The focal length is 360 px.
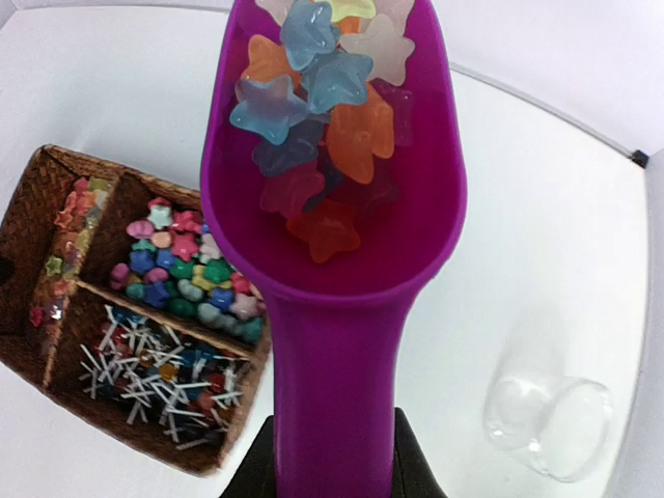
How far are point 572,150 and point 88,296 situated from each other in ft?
1.861

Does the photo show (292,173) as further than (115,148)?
No

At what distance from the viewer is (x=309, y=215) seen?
9.2 centimetres

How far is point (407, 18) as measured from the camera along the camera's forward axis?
9.0cm

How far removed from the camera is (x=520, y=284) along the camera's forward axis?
1.089ft

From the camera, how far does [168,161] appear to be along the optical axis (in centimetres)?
33.5

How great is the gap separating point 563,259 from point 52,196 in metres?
0.552

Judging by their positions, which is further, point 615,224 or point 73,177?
point 615,224

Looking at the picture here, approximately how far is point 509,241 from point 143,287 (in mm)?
358

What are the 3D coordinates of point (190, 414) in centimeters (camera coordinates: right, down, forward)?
(-11.2, 13.7, 26.1)

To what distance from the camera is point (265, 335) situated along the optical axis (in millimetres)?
270

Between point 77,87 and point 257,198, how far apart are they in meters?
0.445

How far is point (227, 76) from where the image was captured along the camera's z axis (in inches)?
3.24

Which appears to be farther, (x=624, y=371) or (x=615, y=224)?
(x=615, y=224)

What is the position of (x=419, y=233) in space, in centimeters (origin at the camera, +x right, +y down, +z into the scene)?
(2.2, -0.4, 8.2)

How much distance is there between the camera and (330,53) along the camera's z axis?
8.6 centimetres

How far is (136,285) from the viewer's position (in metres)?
0.276

